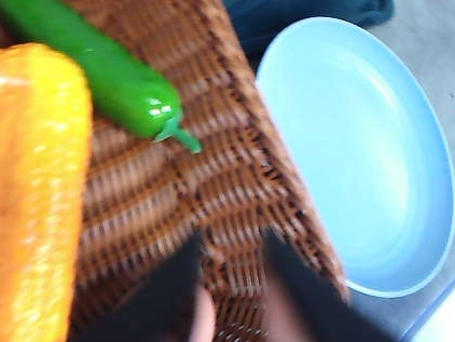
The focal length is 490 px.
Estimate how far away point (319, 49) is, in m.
0.38
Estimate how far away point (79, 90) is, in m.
0.20
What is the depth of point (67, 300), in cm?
18.5
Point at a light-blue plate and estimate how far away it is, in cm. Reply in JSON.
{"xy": [356, 120], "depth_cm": 38.7}
